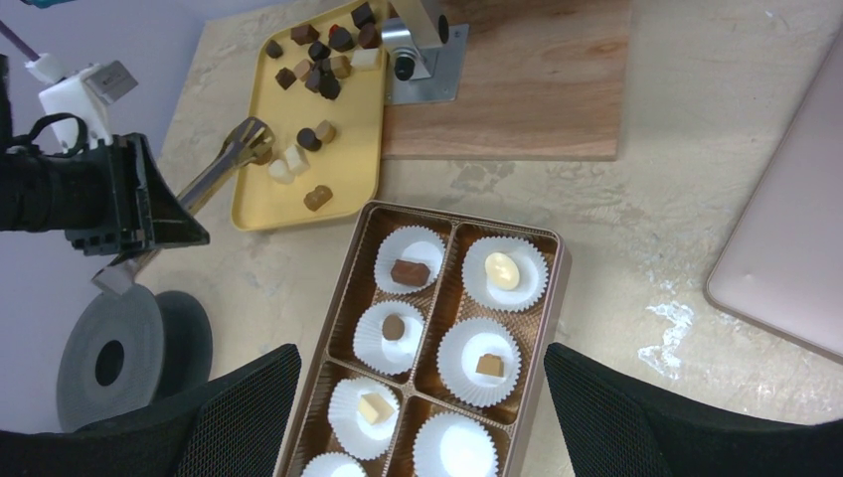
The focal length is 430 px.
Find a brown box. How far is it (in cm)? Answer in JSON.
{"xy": [443, 302], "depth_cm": 39.6}
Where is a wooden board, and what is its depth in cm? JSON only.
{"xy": [534, 109], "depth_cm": 43.4}
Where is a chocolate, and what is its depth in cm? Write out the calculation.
Pixel: (411, 273)
Opposite edges: (391, 270), (429, 277)
Size in pixels = sqrt((429 - 391)^2 + (277 - 270)^2) = 39 px
Real size: about 4.0 cm
Distance = focal length * real size / size in pixels = 430 * 4.0 / 39 = 44.1 cm
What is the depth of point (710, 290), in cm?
33.3
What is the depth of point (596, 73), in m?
0.416
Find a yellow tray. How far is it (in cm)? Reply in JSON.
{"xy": [267, 206], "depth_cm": 54.9}
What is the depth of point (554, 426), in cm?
35.9
